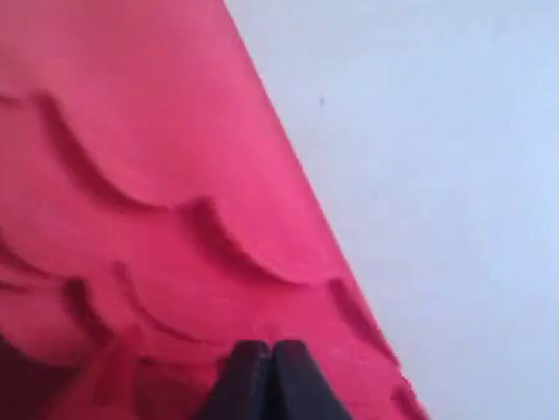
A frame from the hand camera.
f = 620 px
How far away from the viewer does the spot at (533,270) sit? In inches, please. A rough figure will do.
8 in
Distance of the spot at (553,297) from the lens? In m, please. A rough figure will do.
0.20 m
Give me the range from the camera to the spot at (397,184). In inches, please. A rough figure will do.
8 in
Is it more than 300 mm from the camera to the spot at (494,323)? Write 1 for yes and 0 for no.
0
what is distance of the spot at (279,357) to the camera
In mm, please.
106 mm
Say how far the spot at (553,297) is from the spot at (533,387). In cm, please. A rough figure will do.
3 cm
